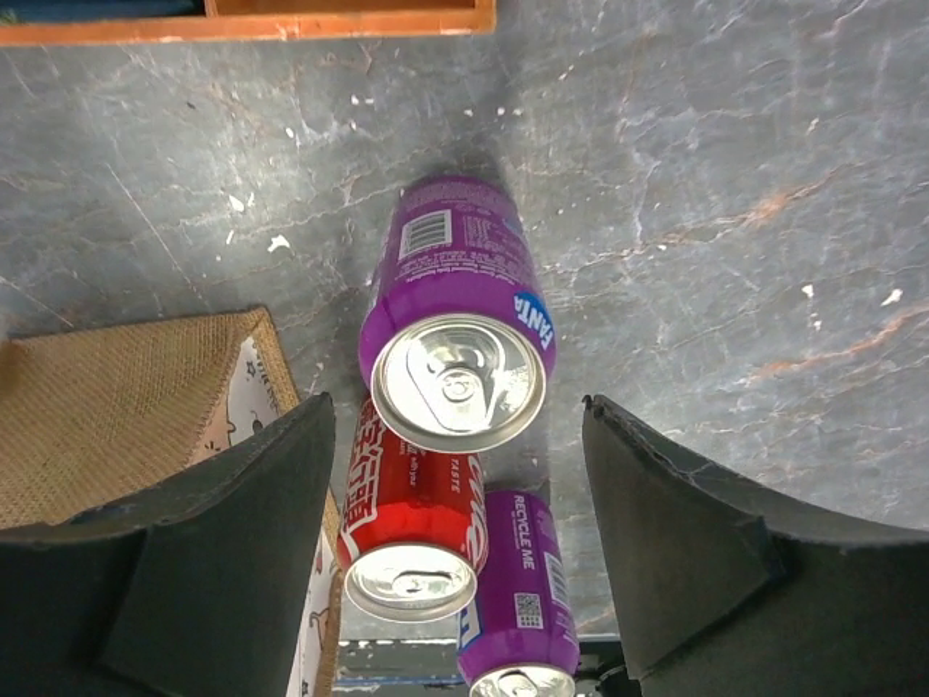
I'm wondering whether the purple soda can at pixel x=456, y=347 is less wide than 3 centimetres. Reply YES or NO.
NO.

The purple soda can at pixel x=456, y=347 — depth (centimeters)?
Approx. 16.8 centimetres.

